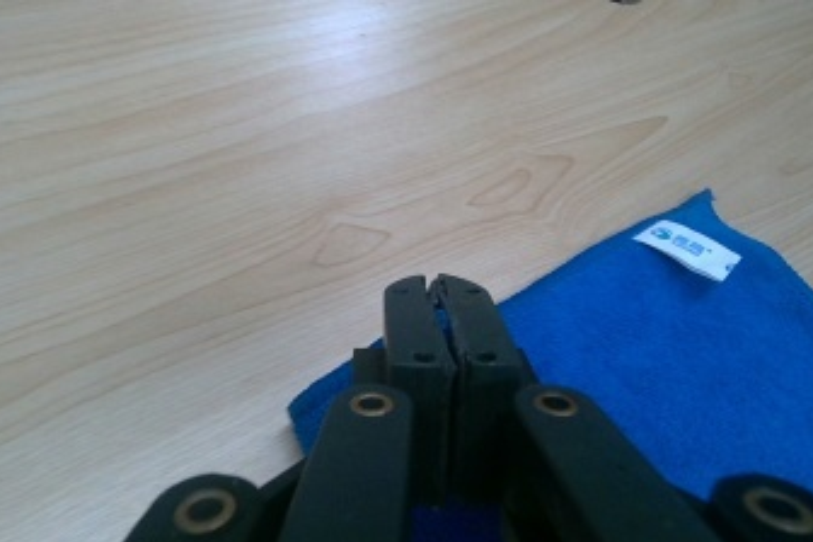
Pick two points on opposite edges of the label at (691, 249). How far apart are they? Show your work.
Actual size ~ 3.6 cm
Edges: (646, 227), (732, 270)
Apparent size = sqrt((732 - 646)**2 + (270 - 227)**2) = 96 px
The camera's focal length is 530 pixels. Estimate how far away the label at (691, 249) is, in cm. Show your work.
Depth = focal length * actual size / apparent size = 530 * 3.6 / 96 = 19.9 cm
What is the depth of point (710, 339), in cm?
19.6
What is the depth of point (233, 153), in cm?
19.8
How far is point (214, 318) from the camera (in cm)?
16.5
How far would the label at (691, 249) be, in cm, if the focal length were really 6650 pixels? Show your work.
Depth = focal length * actual size / apparent size = 6650 * 3.6 / 96 = 249.4 cm
